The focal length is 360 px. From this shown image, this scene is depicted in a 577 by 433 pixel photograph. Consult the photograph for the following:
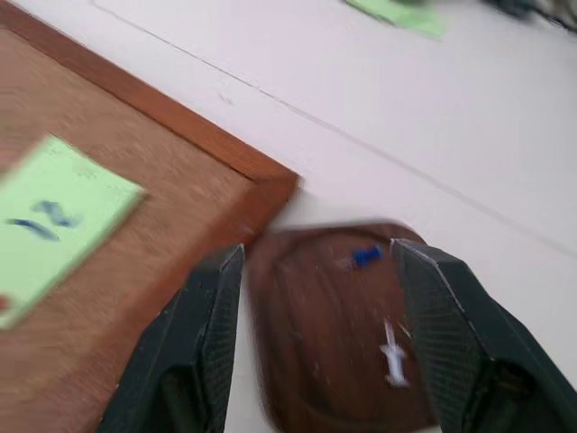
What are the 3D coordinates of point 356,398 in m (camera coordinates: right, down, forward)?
(0.027, 0.068, 0.133)

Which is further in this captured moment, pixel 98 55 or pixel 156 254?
pixel 98 55

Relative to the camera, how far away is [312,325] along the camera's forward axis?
146 mm

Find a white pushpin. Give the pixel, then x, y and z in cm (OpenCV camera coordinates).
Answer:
[392, 352], at (4.4, 5.5, 14.5)

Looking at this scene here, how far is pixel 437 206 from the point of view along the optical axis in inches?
8.20

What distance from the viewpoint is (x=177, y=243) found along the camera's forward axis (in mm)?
154

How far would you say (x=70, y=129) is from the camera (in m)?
0.180

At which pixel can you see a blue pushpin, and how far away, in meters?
(366, 256), 0.168 meters

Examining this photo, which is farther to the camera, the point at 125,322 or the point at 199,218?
the point at 199,218

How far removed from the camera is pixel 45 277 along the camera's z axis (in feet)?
0.449

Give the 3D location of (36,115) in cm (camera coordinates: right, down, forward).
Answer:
(-12.9, -5.3, 18.1)

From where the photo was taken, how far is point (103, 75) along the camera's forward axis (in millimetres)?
204

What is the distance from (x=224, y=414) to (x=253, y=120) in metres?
0.179

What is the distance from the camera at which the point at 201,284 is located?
75 millimetres

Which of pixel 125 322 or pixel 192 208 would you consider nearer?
pixel 125 322

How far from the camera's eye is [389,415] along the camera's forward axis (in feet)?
0.431

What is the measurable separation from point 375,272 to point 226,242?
0.070m

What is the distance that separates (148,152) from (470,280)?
15.9 cm

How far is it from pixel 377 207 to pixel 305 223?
0.148 ft
